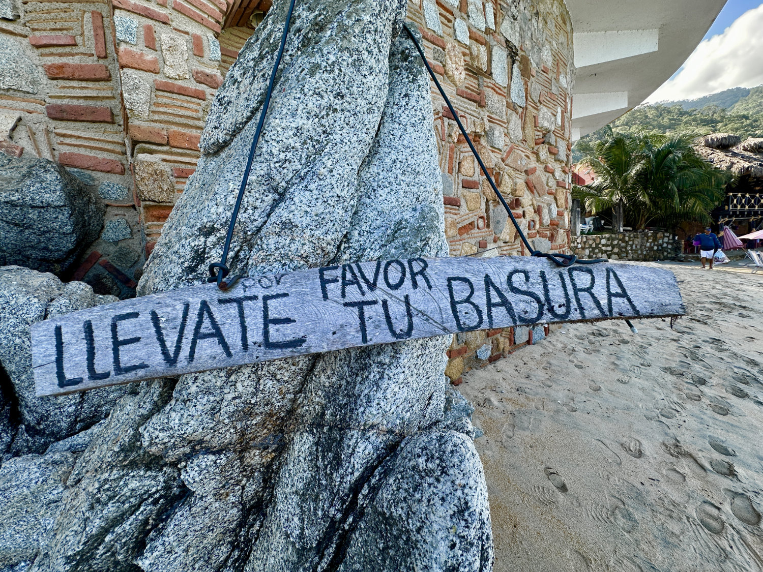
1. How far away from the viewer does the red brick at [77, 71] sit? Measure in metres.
1.377
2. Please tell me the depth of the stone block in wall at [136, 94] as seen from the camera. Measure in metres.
1.317
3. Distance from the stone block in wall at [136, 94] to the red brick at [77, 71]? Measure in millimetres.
257
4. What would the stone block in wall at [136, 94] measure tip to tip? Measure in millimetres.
164
